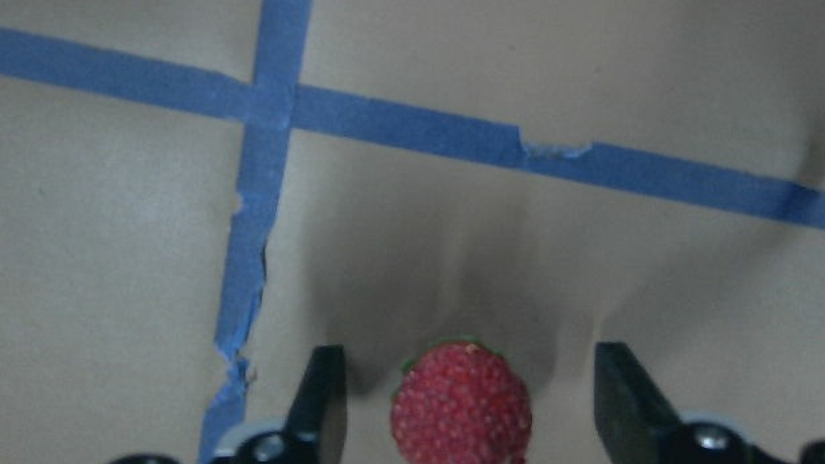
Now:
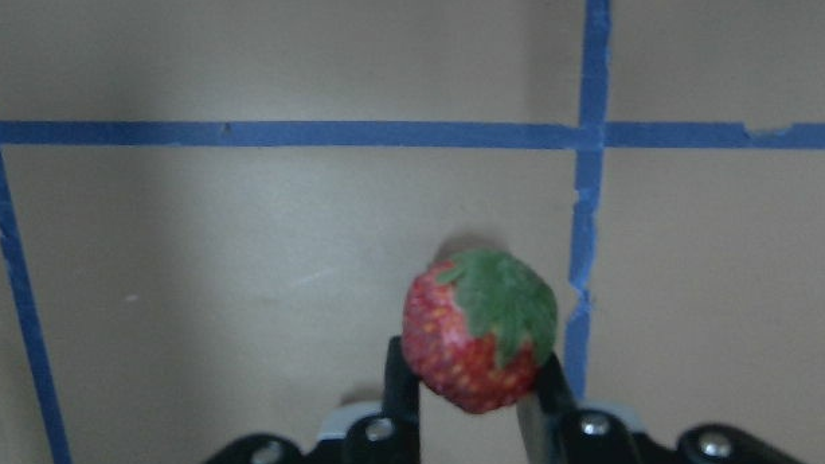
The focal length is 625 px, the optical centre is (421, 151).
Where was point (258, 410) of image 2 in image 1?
out of view
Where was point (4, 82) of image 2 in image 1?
out of view
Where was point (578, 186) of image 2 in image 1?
[243, 186]
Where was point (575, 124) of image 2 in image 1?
[247, 78]
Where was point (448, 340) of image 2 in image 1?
out of view
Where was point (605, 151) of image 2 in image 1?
[292, 134]
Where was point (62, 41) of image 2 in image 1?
out of view
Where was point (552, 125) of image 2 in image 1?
[209, 73]
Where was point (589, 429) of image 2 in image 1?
on the gripper
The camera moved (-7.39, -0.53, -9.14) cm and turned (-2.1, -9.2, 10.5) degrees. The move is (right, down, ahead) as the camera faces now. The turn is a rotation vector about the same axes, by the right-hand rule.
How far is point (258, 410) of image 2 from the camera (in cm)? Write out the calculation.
Match in image 1: out of view, so can't triangulate
Estimated depth ≈ 27.8 cm
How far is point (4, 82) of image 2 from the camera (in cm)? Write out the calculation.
Match in image 1: out of view, so can't triangulate
Estimated depth ≈ 24.2 cm
